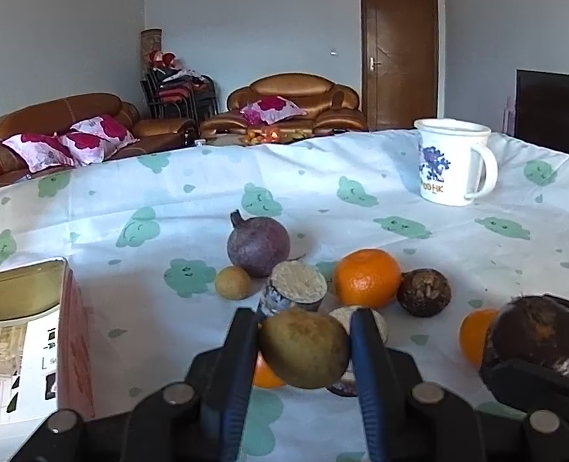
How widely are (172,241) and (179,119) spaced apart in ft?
11.802

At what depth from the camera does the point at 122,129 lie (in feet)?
9.820

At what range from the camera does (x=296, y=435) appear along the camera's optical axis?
0.570 ft

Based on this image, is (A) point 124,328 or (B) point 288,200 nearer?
(A) point 124,328

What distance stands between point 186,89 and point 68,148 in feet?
6.075

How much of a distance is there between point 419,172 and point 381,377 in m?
0.489

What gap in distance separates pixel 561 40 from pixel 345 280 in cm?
223.9

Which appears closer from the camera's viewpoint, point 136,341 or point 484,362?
point 484,362

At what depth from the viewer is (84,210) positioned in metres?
0.411

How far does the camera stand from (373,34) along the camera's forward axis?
12.903 ft

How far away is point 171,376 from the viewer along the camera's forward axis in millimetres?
213

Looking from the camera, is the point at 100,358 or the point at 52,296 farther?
the point at 52,296

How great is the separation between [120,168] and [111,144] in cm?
259.3

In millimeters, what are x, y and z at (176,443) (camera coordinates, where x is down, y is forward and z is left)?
(43, 68, 22)

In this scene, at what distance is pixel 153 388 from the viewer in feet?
0.670

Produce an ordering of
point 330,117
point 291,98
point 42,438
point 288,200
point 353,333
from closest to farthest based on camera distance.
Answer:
point 42,438
point 353,333
point 288,200
point 330,117
point 291,98

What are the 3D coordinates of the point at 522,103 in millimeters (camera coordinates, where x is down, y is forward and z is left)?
(-676, 1718, -1255)

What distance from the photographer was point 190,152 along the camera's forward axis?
0.485 m

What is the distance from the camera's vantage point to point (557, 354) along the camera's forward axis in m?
0.109

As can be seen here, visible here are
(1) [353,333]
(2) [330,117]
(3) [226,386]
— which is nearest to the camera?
(3) [226,386]

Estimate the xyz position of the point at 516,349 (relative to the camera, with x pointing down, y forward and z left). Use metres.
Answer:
(0.043, 0.117, -0.082)

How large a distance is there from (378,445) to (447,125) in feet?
1.594

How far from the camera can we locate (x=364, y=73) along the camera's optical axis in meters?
4.116
